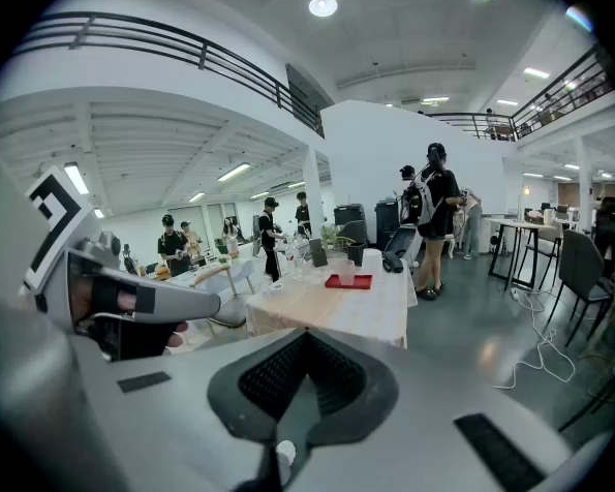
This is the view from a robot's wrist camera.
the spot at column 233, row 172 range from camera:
3.1 metres
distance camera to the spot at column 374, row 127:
2.8 metres
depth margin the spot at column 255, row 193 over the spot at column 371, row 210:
1.8 metres
